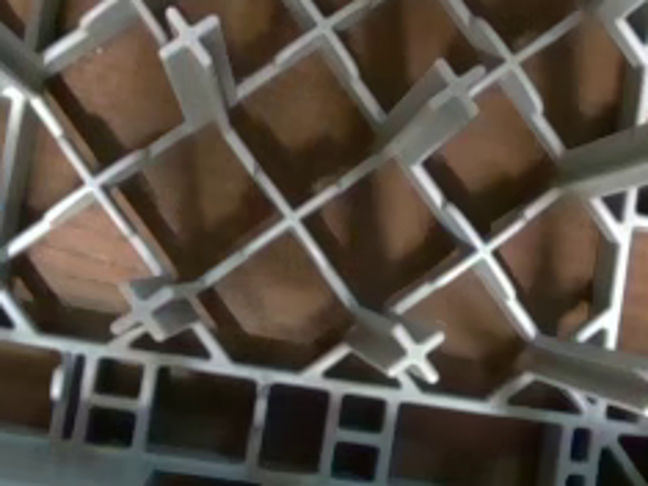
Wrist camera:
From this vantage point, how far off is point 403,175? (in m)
0.265 metres

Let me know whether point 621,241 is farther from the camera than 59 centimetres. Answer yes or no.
no

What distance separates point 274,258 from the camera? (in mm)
263 millimetres

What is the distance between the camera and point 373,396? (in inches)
9.9 inches

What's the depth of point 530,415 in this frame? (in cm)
25.5 centimetres

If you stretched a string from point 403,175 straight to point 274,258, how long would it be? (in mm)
45 millimetres

